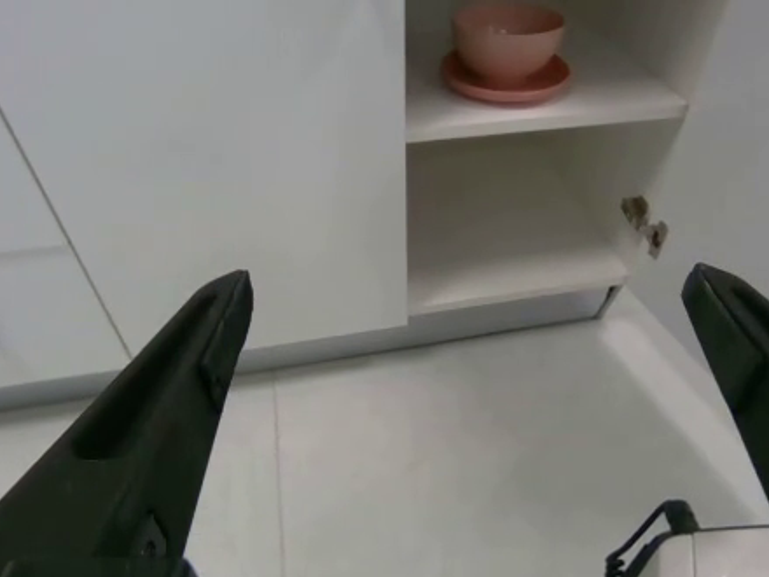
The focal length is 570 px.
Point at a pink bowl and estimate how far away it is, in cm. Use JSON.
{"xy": [493, 55], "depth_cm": 64.2}
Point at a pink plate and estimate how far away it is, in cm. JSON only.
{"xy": [544, 84], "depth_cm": 66.2}
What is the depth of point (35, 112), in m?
0.500
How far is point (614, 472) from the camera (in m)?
0.748
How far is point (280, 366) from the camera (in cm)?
84.2
